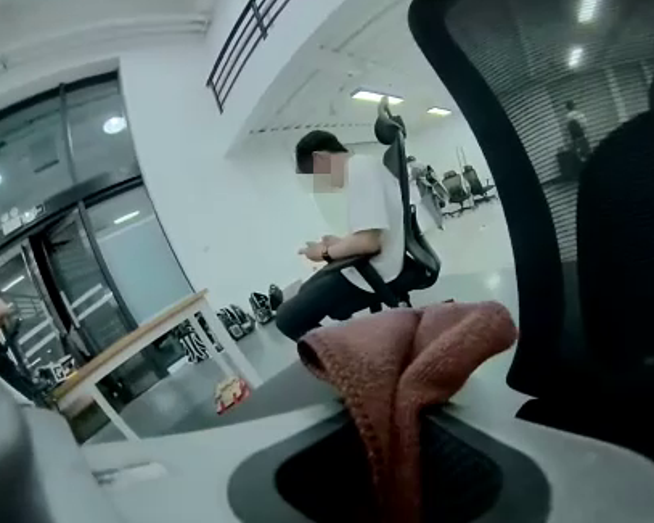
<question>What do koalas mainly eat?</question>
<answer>Eucalyptus leaves.</answer>
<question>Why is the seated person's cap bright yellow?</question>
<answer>The seated person's cap is black, not yellow.</answer>
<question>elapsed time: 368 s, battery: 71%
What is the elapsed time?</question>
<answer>The elapsed time is 368 s.</answer>
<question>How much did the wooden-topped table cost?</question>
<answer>Can't tell from the photo.</answer>
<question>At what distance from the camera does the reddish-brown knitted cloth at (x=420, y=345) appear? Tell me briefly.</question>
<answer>The z-distance from the camera to the reddish-brown knitted cloth at (x=420, y=345) is 0.3 feet.</answer>
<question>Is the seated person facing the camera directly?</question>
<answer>No, they're side-on.</answer>
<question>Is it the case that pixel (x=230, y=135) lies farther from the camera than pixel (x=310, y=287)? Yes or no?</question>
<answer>yes</answer>
